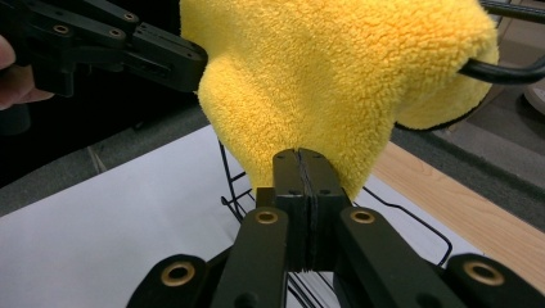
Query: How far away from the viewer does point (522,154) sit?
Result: 48.1 inches.
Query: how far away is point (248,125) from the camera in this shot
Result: 5.5 inches.
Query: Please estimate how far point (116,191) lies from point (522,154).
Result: 61.6 inches.
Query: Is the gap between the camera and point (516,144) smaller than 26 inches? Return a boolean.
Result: False
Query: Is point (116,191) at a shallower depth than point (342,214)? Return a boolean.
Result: False
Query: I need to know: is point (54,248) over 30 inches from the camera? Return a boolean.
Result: False
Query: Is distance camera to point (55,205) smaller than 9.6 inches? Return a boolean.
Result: False
